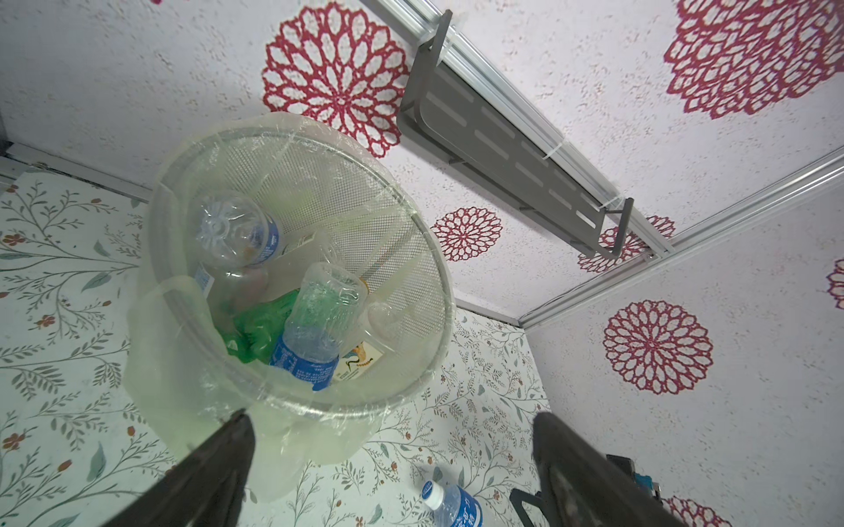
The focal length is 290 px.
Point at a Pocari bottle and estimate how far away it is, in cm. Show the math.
Position in the image: (452, 503)
Endpoints: (424, 503), (478, 503)
Size in pixels = 478 − 424 = 54 px
True size ≈ 8.4 cm
Depth = focal length × true size / size in pixels = 290 × 8.4 / 54 = 45.1 cm
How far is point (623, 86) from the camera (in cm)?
41.7
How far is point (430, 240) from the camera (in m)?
0.332
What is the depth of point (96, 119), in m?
0.402
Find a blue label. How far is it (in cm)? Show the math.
Position in the image: (314, 372)
Endpoints: (274, 352), (332, 376)
Size in pixels = √((332 − 274)² + (376 − 352)²) = 63 px
True size ≈ 5.7 cm
Depth = focal length × true size / size in pixels = 290 × 5.7 / 63 = 26.2 cm
